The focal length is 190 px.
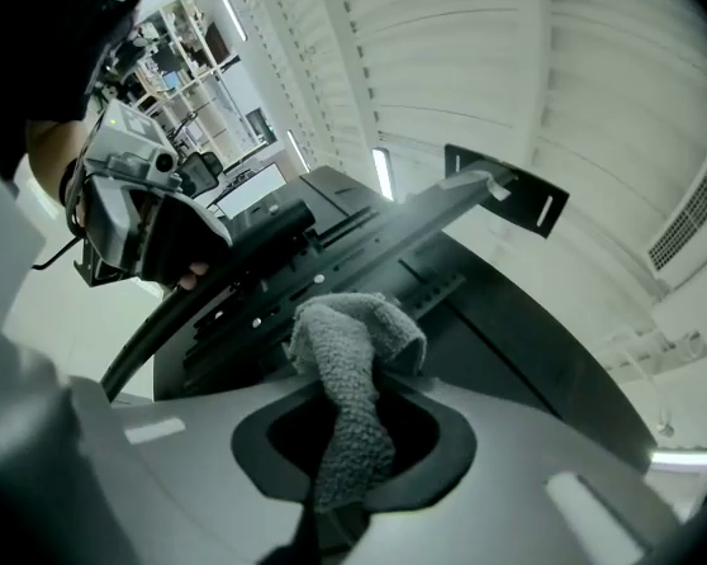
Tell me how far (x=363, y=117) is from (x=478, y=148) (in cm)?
136.4

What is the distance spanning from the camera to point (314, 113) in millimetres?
2600

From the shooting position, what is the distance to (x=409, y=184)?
84.68 inches

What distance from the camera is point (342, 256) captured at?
0.748 ft

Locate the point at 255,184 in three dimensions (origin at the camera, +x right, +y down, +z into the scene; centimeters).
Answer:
(-125.2, -122.6, 210.3)

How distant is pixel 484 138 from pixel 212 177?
2.862 metres

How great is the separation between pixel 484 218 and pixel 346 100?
7.571ft

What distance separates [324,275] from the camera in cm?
22.0

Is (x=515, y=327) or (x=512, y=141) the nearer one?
(x=515, y=327)

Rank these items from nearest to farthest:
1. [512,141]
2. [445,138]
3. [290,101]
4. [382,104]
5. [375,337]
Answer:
[375,337]
[512,141]
[445,138]
[382,104]
[290,101]

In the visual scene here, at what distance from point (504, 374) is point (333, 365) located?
0.758 feet

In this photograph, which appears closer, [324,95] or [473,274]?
[473,274]

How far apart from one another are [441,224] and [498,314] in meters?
0.154

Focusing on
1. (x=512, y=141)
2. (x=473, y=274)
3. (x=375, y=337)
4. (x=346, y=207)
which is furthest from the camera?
(x=512, y=141)

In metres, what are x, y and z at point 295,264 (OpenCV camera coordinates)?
(-0.078, -0.024, 0.253)

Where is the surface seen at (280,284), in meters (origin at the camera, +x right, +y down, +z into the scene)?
(-0.093, 0.003, 0.237)

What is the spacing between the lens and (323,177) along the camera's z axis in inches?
23.51

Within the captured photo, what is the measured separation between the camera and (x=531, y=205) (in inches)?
9.64

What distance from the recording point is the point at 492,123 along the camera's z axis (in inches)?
34.08

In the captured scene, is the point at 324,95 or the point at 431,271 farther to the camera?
the point at 324,95

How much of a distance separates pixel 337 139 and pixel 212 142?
2.742m

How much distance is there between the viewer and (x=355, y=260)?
0.218 meters

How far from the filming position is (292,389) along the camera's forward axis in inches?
3.00
